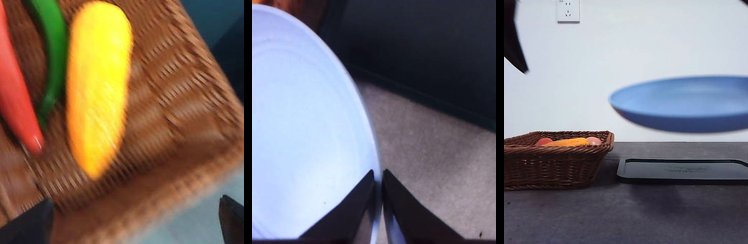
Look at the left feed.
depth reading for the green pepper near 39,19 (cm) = 27.9
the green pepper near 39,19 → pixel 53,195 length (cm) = 14.6
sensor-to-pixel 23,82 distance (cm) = 25.8
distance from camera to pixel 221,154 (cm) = 25.1
